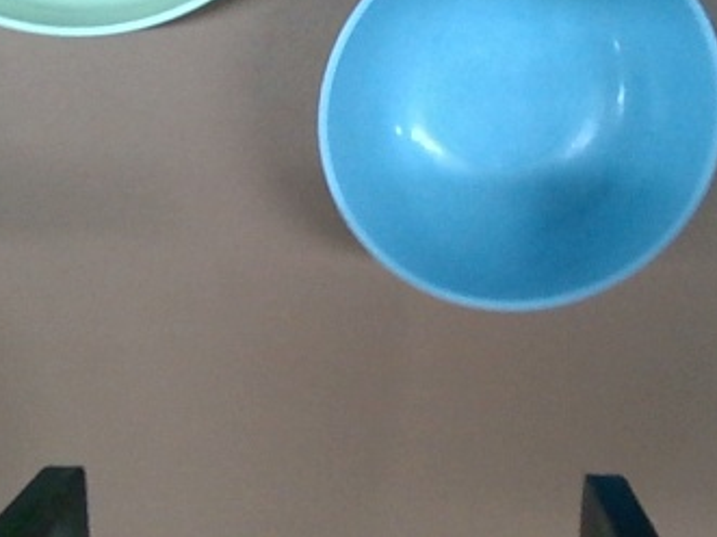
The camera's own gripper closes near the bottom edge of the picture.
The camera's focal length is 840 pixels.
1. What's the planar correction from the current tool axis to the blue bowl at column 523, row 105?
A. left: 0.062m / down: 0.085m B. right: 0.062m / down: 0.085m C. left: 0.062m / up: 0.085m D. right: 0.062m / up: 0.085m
D. right: 0.062m / up: 0.085m
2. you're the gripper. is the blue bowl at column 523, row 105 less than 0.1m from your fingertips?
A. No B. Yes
A. No
